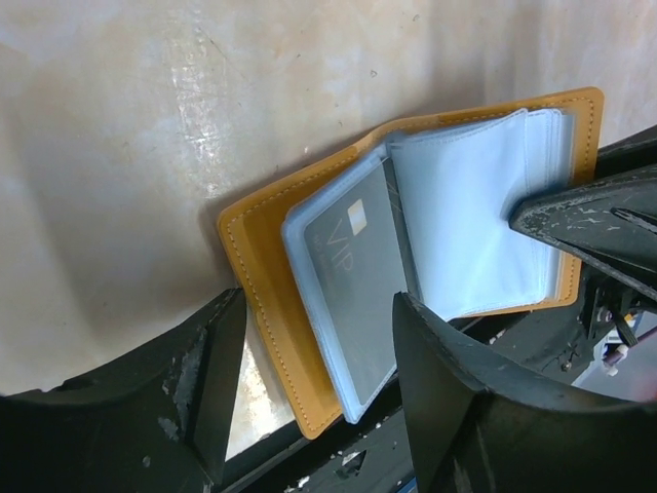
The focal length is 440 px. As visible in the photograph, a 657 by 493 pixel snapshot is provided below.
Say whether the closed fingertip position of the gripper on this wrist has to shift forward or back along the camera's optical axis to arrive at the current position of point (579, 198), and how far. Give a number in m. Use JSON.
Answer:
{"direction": "forward", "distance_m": 0.019}

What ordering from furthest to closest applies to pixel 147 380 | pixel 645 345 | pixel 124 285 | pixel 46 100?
pixel 645 345 > pixel 124 285 > pixel 46 100 > pixel 147 380

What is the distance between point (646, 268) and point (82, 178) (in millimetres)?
206

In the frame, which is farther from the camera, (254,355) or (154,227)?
(254,355)

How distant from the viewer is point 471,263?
192mm

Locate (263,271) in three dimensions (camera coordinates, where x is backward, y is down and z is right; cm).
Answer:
(-14.9, 0.8, -2.2)

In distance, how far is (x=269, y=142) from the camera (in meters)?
0.14

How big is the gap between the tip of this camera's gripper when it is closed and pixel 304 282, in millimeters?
11

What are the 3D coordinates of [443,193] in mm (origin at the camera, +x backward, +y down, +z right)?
(-174, -21, 45)

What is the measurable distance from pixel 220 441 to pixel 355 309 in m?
0.07

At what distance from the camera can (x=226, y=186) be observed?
13.9cm

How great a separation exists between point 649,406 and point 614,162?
17.4 centimetres

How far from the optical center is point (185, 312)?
0.14m

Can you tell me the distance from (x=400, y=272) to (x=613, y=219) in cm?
8.3

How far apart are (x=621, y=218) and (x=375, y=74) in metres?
0.11

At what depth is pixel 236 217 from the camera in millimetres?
139

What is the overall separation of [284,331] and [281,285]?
0.73 inches

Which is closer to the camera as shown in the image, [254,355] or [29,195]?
[29,195]

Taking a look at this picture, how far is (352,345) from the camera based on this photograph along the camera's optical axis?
0.544 feet

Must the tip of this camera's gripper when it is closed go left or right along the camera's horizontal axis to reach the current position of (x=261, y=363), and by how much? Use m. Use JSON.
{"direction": "left", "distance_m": 0.022}

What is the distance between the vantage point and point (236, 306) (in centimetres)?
13.3

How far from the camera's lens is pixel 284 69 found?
14.0 centimetres

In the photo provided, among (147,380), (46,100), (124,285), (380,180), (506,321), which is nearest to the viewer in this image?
(147,380)

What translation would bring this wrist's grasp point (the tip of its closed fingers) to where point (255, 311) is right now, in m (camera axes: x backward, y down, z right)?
(-0.004, 0.003, -0.021)

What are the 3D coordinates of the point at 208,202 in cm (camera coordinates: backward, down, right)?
(-13.7, -1.4, -3.7)

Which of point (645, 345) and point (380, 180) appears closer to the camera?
point (380, 180)

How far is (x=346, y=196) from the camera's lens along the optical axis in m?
0.15
